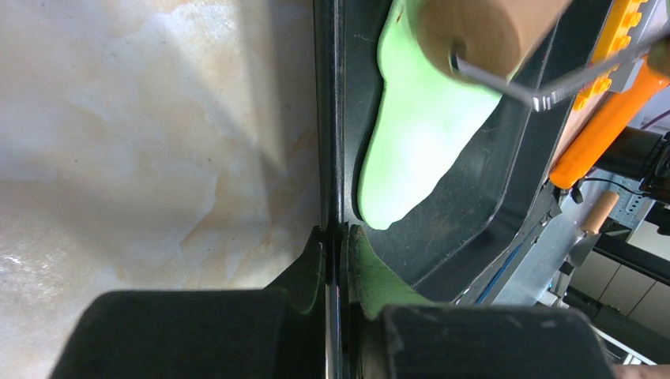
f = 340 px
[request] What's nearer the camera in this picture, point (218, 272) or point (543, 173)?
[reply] point (218, 272)
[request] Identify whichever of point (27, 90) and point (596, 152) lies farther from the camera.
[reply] point (596, 152)
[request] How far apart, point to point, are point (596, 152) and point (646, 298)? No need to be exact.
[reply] 498 cm
